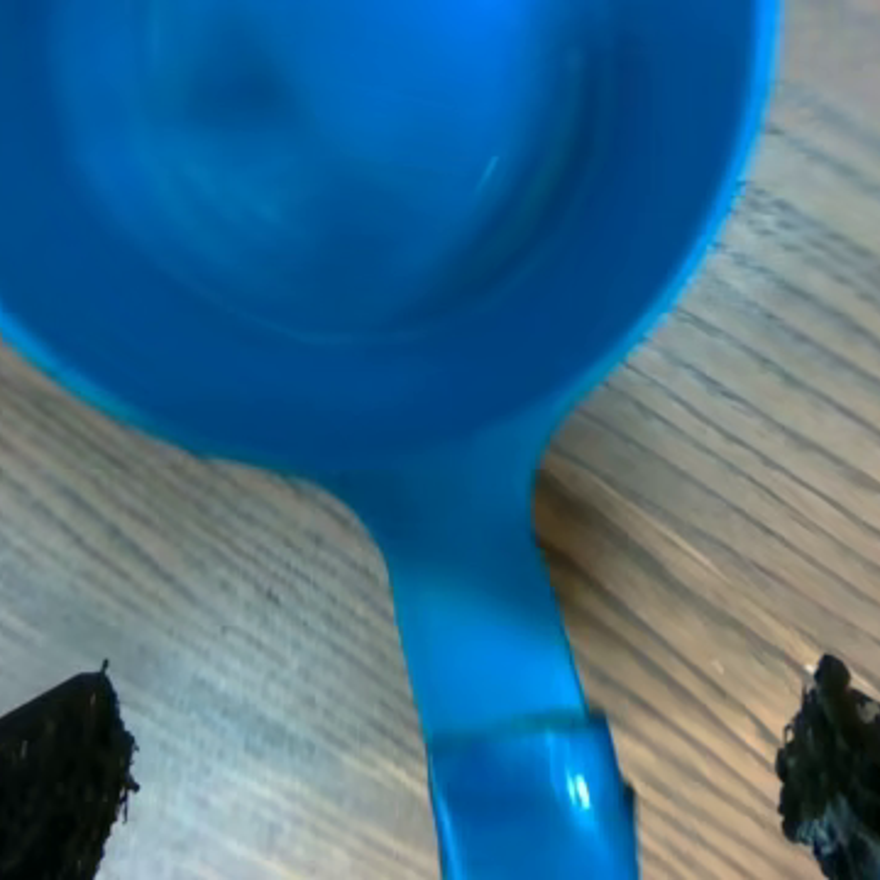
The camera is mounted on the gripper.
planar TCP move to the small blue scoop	2.2 cm to the left, 4.9 cm up
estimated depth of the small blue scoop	12.3 cm
